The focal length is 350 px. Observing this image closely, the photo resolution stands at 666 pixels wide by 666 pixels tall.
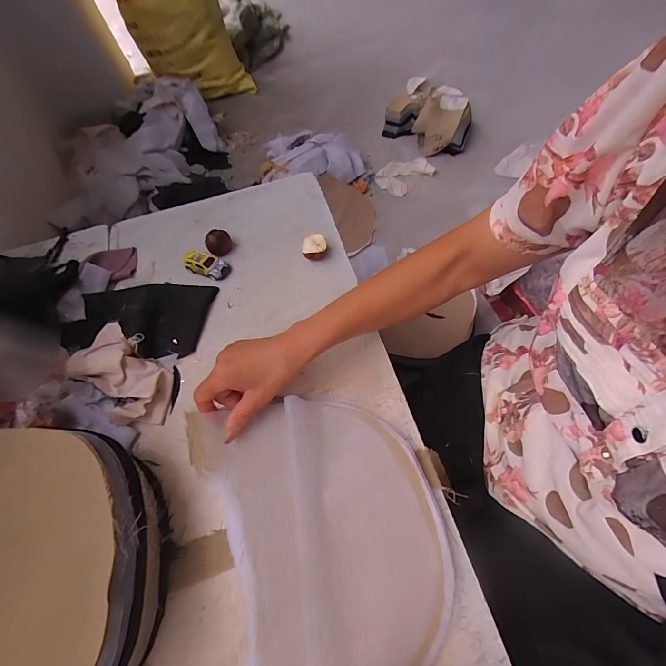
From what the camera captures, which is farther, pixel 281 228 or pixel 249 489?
pixel 281 228

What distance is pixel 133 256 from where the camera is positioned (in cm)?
52.4

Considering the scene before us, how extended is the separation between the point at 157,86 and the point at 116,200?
1.501ft

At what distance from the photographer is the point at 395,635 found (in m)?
0.285

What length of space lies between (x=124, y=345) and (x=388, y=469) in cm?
33.5

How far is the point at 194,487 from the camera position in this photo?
36.6 cm

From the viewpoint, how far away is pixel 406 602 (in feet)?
0.967

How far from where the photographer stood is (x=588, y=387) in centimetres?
26.1

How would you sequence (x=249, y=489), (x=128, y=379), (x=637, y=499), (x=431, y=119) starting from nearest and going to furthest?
(x=637, y=499)
(x=249, y=489)
(x=128, y=379)
(x=431, y=119)

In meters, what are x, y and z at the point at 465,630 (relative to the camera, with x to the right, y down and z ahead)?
(0.110, 0.246, 0.293)

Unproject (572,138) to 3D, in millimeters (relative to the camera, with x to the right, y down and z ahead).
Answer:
(164, -133, 242)

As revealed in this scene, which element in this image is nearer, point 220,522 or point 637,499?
point 637,499

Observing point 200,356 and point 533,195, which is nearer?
point 533,195

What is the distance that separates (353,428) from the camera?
0.365 m

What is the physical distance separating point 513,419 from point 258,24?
1920 mm

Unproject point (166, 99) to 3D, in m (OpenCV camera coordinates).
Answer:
(-0.551, -0.773, 1.171)

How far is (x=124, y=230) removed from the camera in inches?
21.59

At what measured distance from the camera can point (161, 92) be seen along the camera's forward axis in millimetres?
1163

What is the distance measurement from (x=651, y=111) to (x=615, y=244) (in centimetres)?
7.3

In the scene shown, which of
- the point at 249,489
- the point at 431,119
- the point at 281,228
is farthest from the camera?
the point at 431,119

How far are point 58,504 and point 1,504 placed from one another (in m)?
0.045

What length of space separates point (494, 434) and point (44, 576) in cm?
48.1

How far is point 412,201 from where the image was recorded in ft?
3.415
